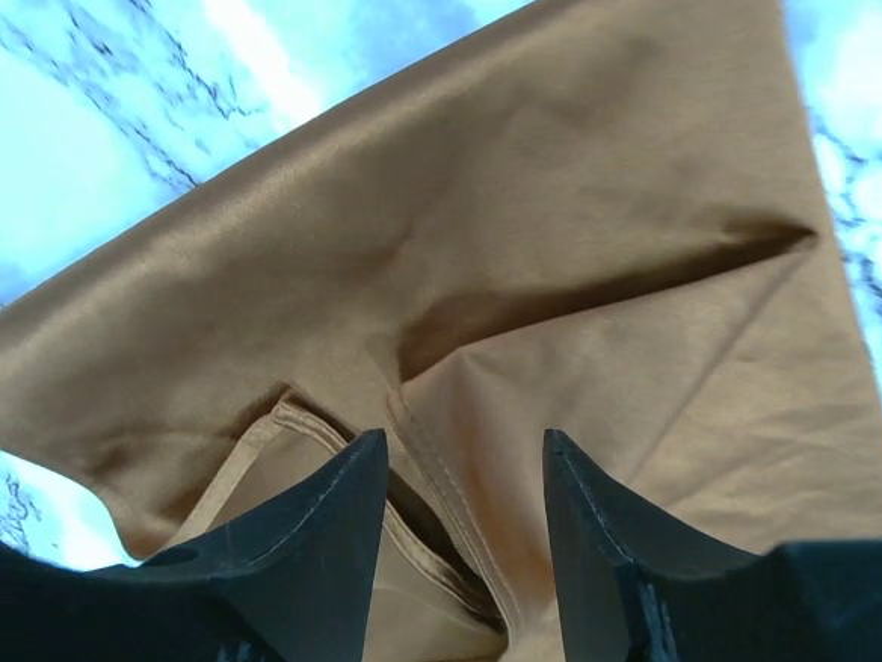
<question>Does the cloth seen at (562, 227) appear on the right-hand side relative to the gripper?</question>
<answer>Yes</answer>
<question>If the hand keeps moving straight where it points, how far until the fingertips are level with the cloth (inches)?</question>
<answer>2.2 in from the fingertips.</answer>
